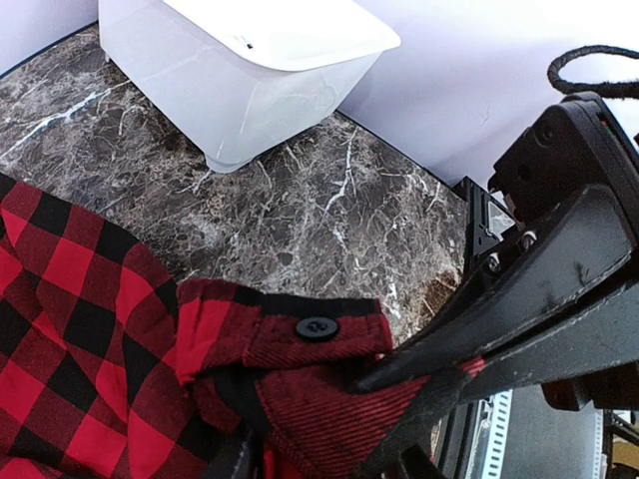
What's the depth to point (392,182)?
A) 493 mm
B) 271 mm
A
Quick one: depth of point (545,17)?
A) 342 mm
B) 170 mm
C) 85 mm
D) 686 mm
A
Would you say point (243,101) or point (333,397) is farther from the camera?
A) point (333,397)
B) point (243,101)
B
